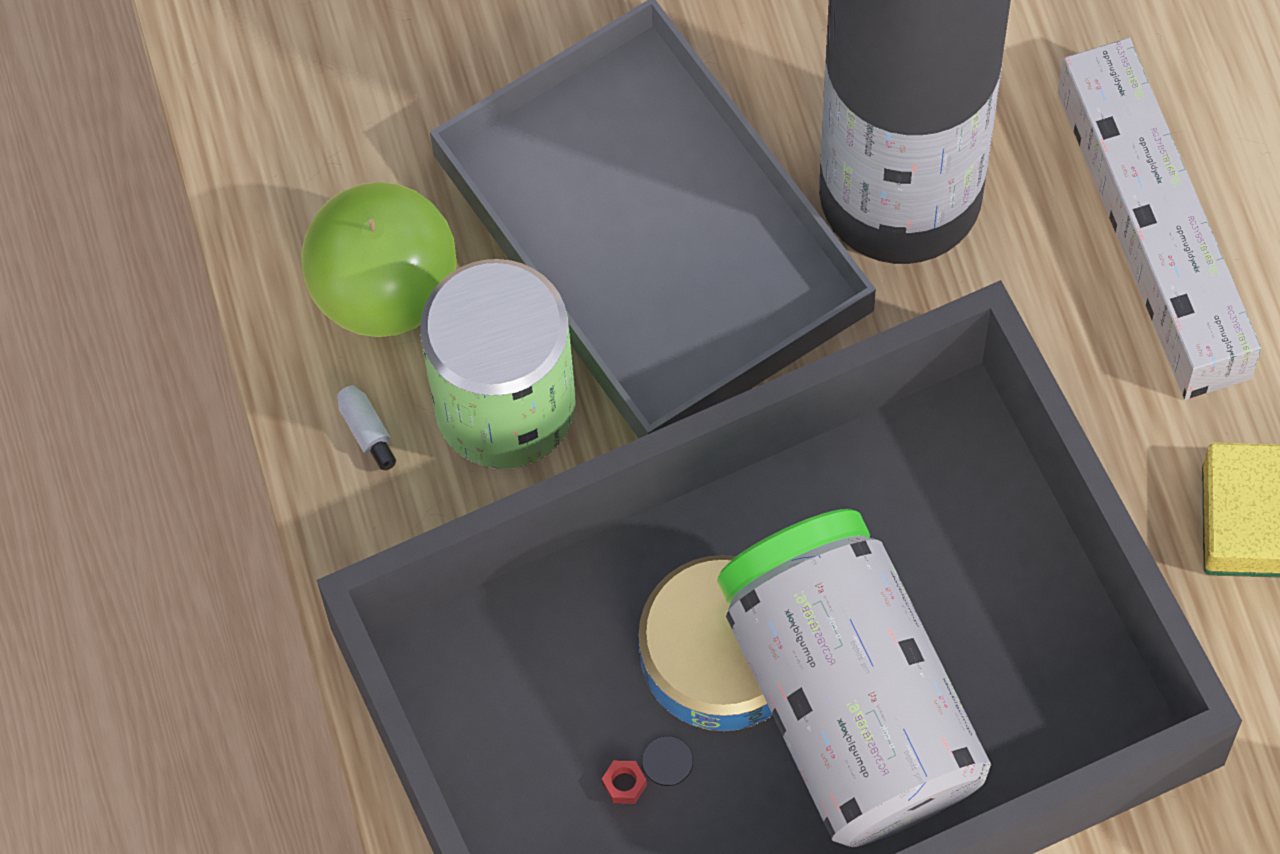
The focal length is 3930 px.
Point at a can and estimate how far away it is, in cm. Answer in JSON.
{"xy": [499, 363], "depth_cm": 195.6}
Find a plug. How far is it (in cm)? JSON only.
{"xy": [366, 426], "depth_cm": 204.7}
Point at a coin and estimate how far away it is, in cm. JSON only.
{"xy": [667, 761], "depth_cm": 198.7}
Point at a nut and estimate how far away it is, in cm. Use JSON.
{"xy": [620, 769], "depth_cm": 198.1}
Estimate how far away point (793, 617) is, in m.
1.896
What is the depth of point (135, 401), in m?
2.799
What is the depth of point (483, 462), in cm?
204.4
